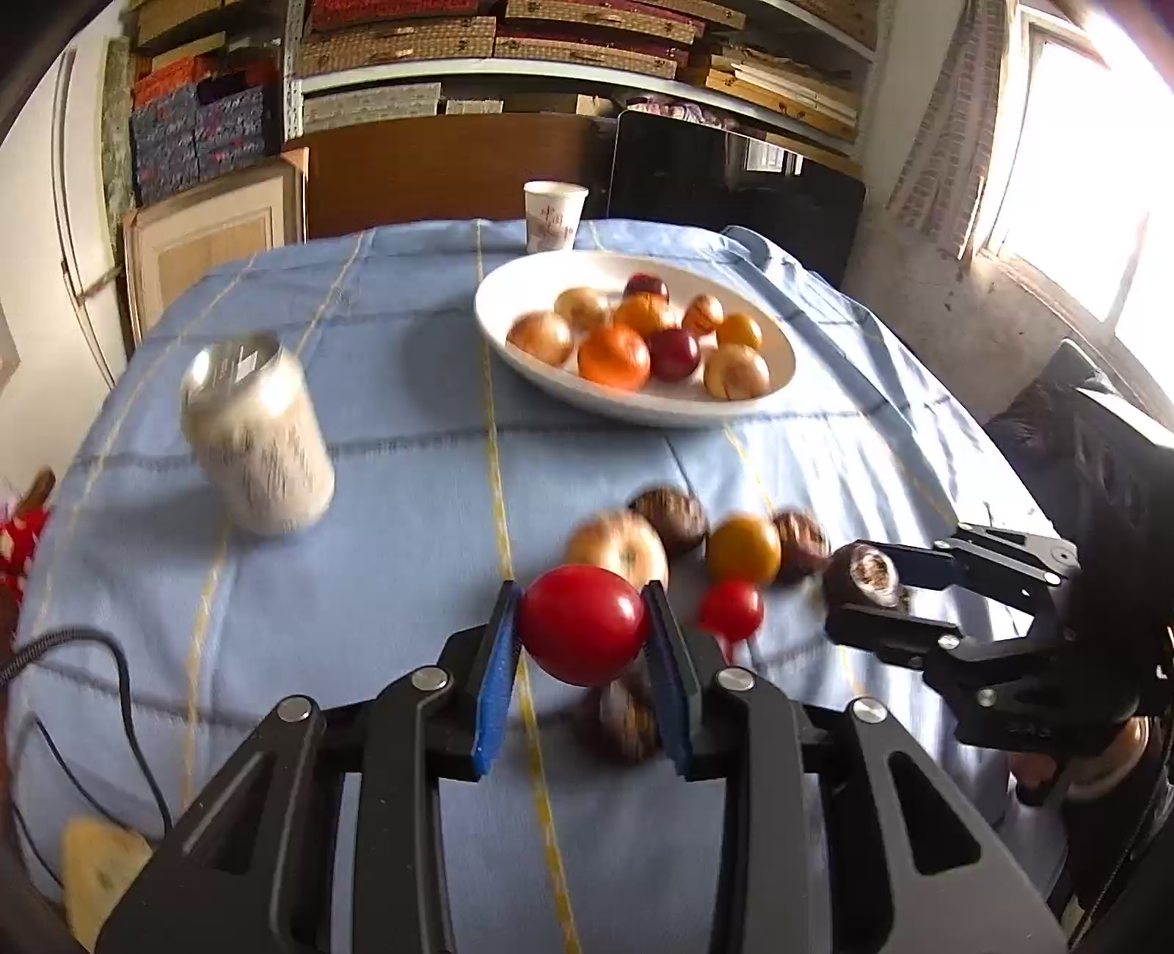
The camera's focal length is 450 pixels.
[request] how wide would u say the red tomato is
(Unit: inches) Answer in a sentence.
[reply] I'd put it at 1.3 inches.
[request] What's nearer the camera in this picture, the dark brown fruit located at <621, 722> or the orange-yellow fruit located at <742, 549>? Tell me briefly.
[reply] The dark brown fruit.
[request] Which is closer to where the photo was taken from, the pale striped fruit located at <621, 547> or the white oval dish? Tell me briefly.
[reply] The pale striped fruit, by the look of it.
